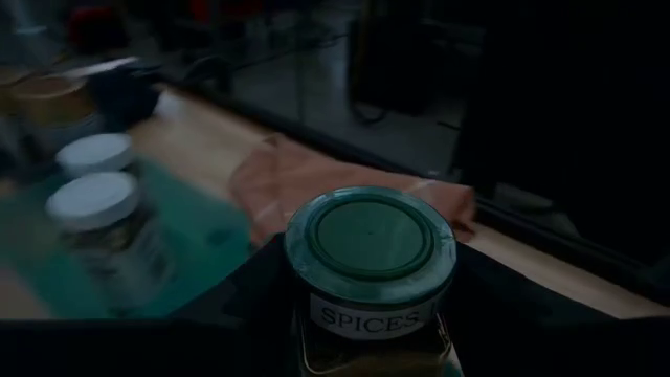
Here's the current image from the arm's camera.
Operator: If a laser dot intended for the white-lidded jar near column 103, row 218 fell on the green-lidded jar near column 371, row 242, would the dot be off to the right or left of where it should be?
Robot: right
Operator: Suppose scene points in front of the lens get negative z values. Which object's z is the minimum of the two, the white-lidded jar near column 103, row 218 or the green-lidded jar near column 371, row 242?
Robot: the white-lidded jar
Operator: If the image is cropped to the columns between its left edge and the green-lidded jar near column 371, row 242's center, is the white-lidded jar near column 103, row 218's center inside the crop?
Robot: yes
